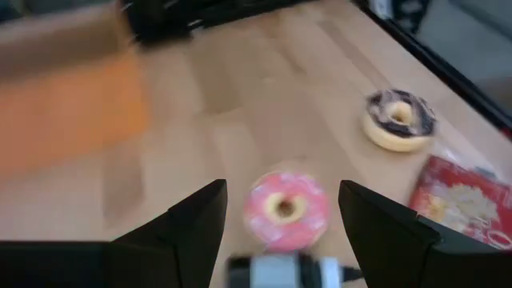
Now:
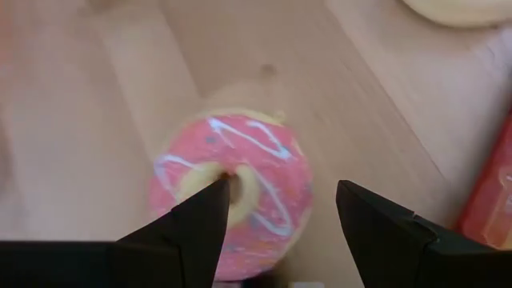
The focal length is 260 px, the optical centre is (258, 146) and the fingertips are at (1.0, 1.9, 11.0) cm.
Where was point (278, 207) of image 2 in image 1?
[315, 217]
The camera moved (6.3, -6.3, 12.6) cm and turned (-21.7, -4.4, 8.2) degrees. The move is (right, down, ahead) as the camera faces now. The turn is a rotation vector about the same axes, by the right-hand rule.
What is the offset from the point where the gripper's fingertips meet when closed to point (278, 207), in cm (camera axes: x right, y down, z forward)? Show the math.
Same point in image 1: (315, 217)
Lens distortion: small
With the camera's turn undone = (315, 217) rotated by (21.7, 4.4, -8.2) degrees = (337, 107)
Shift in y = 107 - 207 = -100 px
Pixels from centre = 107 - 146 = -39 px
Depth = (focal length * move down - pixels from centre * move ahead) / shift = (260 * (-6.3) - (-39) * 12.6) / (-100) = (-1638 - (-491.4)) / (-100) = -1146.6 / (-100) = 11.5 cm
Right of the camera = (x - centre x) * depth / focal length = (278 - 258) * 11.5 / 260 = 0.9 cm
Down from the camera = (y - centre y) * depth / focal length = (207 - 146) * 11.5 / 260 = 2.7 cm
From the fingertips = (right, down, depth) - fingertips = (0.9, 2.7, 11.5) - (1.0, 1.9, 11.0) = (-0.1, 0.8, 0.5) cm
Would the fingertips close on that exact spot? yes
